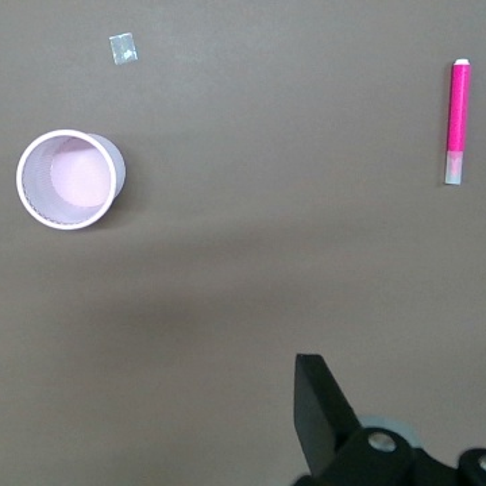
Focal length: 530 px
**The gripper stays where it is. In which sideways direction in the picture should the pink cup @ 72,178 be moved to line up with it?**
right

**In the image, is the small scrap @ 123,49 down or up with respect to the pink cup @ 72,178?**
up

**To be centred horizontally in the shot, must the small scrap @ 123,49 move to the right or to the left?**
right

